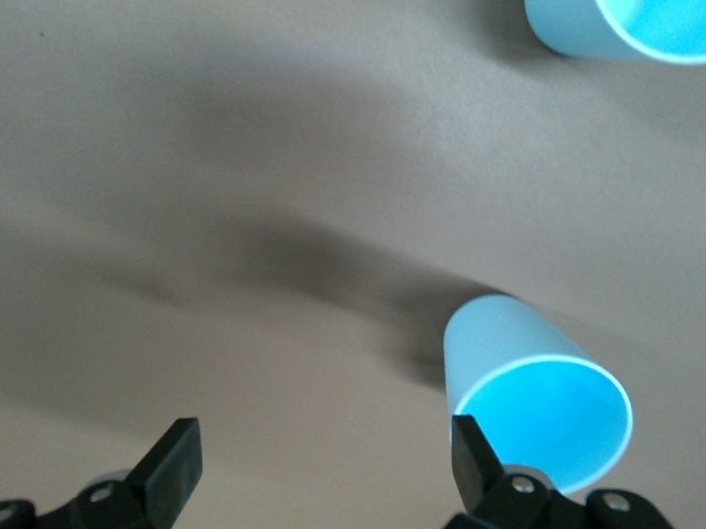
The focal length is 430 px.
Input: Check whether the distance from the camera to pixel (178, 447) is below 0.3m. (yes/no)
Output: Yes
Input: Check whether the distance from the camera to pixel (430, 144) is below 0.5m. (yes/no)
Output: Yes
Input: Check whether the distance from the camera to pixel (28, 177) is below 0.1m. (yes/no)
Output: No
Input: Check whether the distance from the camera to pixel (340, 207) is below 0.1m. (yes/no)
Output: No
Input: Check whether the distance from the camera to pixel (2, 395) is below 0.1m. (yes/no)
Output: No
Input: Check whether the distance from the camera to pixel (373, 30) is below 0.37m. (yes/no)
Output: Yes
